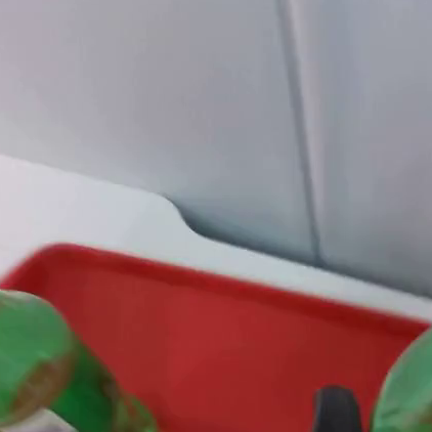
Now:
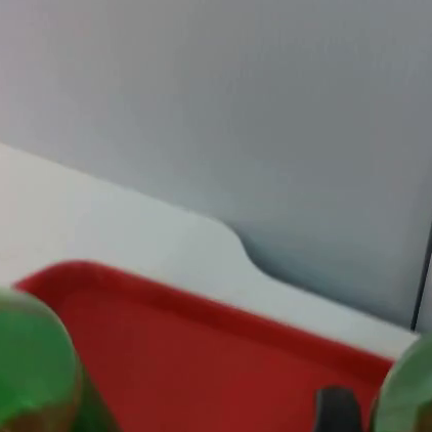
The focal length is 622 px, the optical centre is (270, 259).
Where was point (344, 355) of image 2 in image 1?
[257, 289]
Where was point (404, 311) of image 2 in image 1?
[305, 250]
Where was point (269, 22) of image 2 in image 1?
[159, 69]
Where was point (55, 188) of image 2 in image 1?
[26, 184]
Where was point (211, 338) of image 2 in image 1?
[162, 289]
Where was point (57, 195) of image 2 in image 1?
[29, 189]
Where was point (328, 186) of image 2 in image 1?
[229, 169]
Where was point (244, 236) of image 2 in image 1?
[178, 205]
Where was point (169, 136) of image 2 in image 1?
[107, 140]
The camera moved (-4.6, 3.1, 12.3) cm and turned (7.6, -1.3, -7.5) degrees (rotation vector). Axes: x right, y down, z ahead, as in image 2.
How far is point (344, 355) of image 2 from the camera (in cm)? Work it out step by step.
Same point in image 1: (257, 289)
Lens distortion: small
Corrected for the turn = (257, 289) rotated by (-7.6, 1.3, 7.5) degrees = (262, 371)
Disparity in x = 262 - 344 = -82 px
Pixels from centre = 262 - 270 = -8 px
Depth = (focal length * move right - pixels from centre * move ahead) / disparity = (622 * (-4.6) - (-8) * 12.3) / (-82) = (-2861.2 - (-98.4)) / (-82) = -2762.8 / (-82) = 33.7 cm
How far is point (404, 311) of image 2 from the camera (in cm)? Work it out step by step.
Same point in image 1: (305, 250)
Lens distortion: small
Corrected for the turn = (305, 250) rotated by (-7.6, 1.3, 7.5) degrees = (315, 338)
Disparity in x = 315 - 404 = -89 px
Pixels from centre = 315 - 270 = 45 px
Depth = (focal length * move right - pixels from centre * move ahead) / disparity = (622 * (-4.6) - 45 * 12.3) / (-89) = (-2861.2 - 553.5) / (-89) = -3414.7 / (-89) = 38.4 cm
